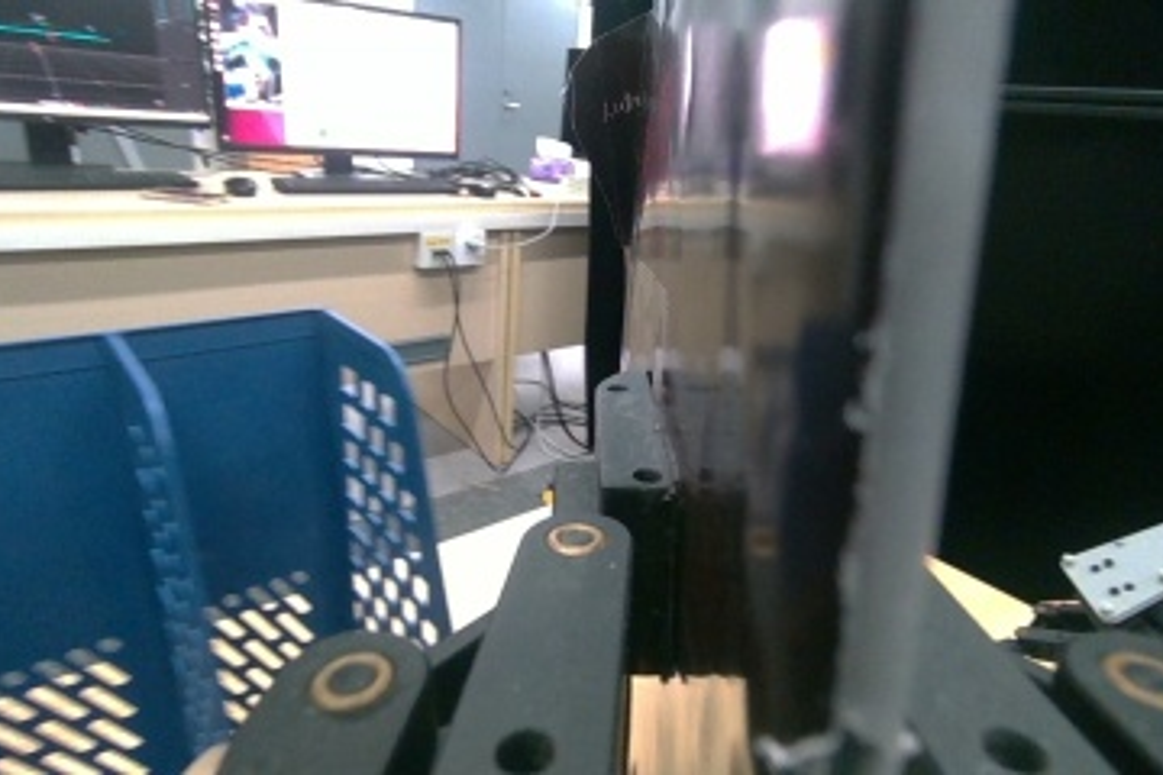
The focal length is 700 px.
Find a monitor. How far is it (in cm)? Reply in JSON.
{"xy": [334, 72], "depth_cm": 168.4}
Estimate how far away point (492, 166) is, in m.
2.045
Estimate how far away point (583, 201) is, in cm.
182.9
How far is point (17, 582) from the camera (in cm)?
26.9
